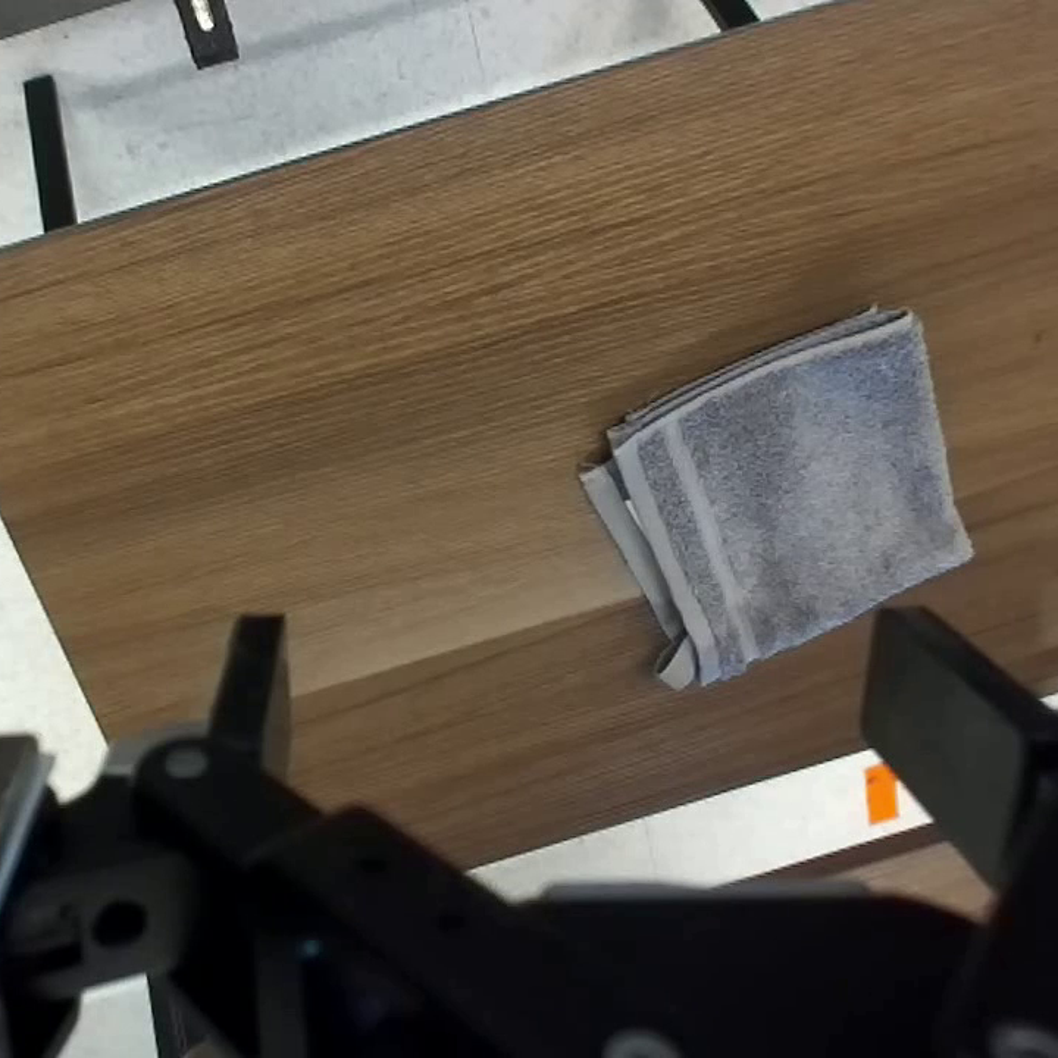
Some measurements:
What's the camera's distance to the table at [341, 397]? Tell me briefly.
About 56.7cm.
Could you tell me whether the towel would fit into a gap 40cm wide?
yes
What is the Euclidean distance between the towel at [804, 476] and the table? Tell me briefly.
I get 27.0cm.
